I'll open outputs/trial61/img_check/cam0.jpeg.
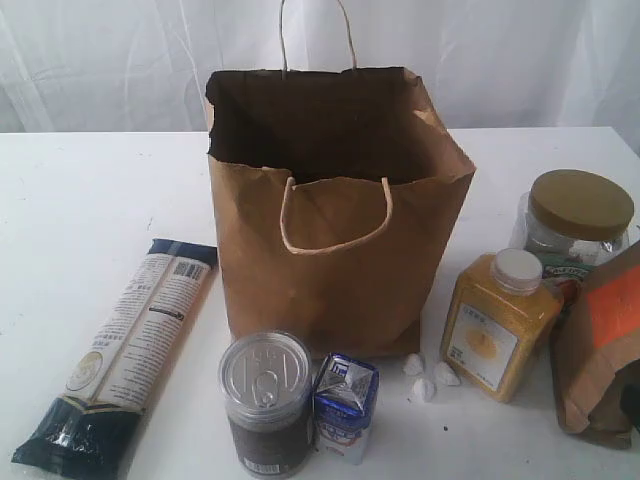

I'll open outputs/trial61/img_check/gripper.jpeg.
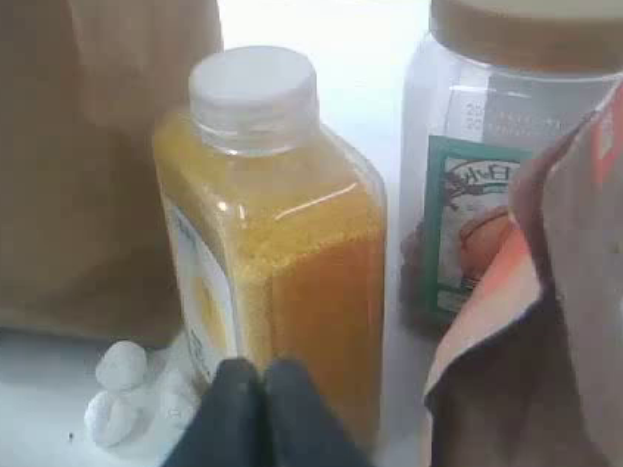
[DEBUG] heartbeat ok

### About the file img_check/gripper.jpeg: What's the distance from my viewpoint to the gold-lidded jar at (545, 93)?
0.255 m

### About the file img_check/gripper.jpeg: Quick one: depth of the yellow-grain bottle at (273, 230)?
0.215 m

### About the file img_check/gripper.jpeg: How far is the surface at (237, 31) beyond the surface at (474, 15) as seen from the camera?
0.405 m

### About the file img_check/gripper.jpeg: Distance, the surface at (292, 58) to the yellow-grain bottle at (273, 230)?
0.058 m

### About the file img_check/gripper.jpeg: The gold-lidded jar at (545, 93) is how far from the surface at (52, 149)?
0.174 m

